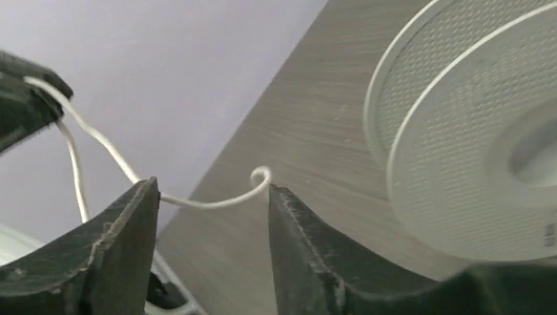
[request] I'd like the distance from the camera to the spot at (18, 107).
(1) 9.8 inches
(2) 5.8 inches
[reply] (2) 5.8 inches
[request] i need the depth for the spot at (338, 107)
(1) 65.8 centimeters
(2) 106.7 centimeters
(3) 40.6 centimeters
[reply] (1) 65.8 centimeters
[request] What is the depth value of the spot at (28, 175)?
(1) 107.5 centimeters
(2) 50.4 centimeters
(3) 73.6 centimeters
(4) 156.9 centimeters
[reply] (3) 73.6 centimeters
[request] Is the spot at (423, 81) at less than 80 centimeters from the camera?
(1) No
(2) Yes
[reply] (2) Yes
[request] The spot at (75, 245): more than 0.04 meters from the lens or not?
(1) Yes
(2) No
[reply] (1) Yes
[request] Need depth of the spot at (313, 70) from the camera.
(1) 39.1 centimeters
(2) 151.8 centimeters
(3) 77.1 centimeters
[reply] (3) 77.1 centimeters
